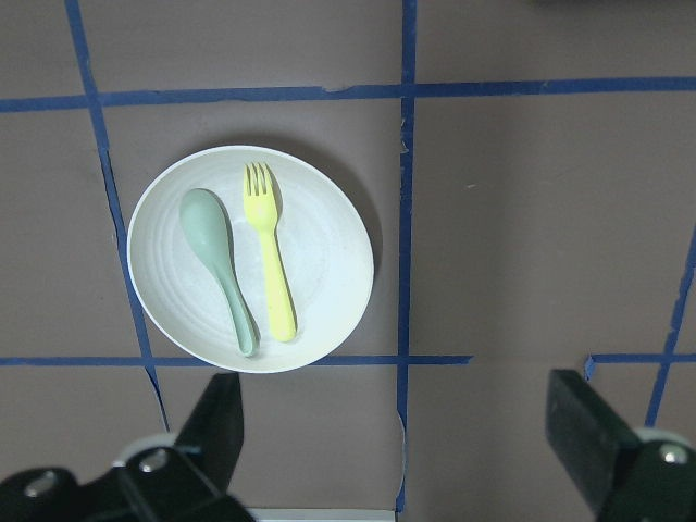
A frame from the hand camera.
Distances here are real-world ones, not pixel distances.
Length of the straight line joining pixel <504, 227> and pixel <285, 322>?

approximately 7.9 inches

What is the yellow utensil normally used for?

Picking up food to eat

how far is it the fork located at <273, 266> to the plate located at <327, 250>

approximately 1.9 inches

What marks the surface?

Strips of blue tape cross the surface in a rough grid.

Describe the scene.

A round white plate holding a pale green spoon and a yellow fork sits on a brownish-grey surface. Blue tape lines run across the surface, and dark gripper fingers are visible at the bottom corners.

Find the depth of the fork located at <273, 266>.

approximately 16.6 inches

